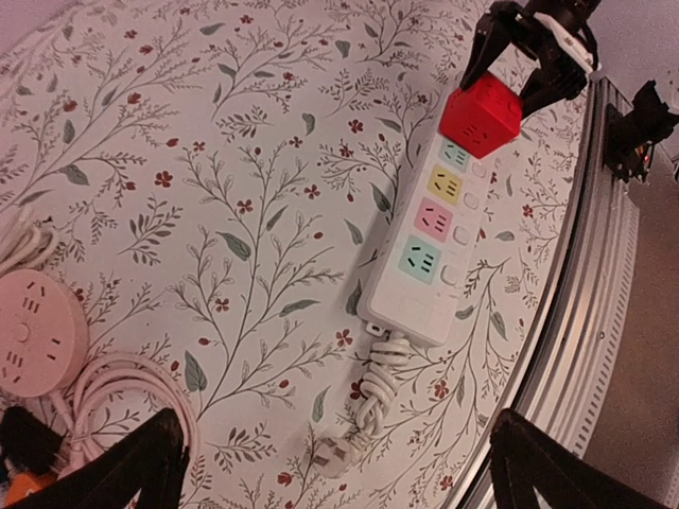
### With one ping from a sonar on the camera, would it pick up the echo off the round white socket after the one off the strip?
no

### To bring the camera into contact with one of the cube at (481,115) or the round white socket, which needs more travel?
the cube

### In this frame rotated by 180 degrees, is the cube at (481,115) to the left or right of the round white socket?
left

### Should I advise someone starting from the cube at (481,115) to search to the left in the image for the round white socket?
yes

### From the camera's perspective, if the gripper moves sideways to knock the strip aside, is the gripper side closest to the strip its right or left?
right

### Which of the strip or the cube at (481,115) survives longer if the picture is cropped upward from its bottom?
the cube

